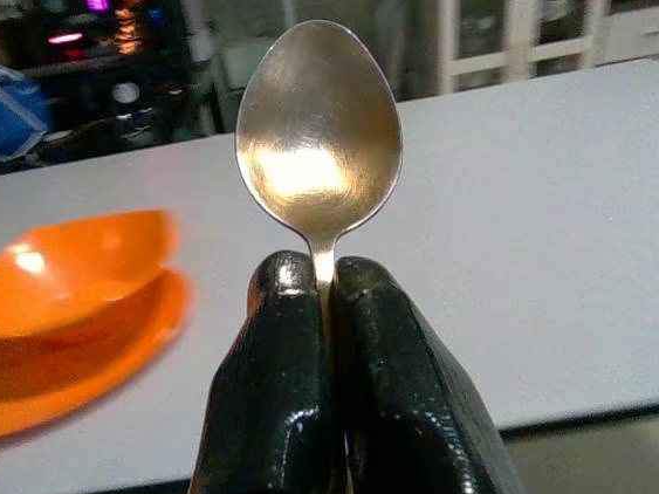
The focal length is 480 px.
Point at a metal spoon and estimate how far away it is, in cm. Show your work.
Pixel: (320, 134)
Edge pixels: (263, 206), (400, 132)
Apparent span = sqrt((400 - 263)^2 + (206 - 132)^2) = 156 px
Actual span ≈ 3.9 cm
Distance from the camera = focal length * actual span / apparent span = 480 * 3.9 / 156 = 12.0 cm
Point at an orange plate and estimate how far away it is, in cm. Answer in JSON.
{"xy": [62, 272], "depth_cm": 43.0}
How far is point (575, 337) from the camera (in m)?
0.289
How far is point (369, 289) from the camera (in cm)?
7.9
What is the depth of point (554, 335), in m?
0.293
